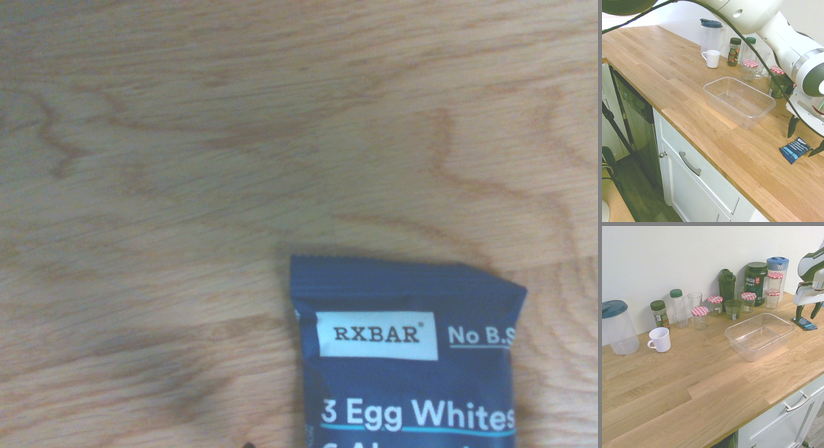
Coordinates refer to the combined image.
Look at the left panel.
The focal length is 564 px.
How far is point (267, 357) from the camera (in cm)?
18.3
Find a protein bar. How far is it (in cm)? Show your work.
Pixel: (411, 363)
Edges: (301, 350), (510, 360)
Size in pixels = sqrt((510 - 301)**2 + (360 - 350)**2) = 209 px
Real size ~ 6.3 cm
Depth = focal length * real size / size in pixels = 564 * 6.3 / 209 = 17.0 cm
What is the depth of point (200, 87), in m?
0.19
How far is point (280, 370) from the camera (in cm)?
18.3
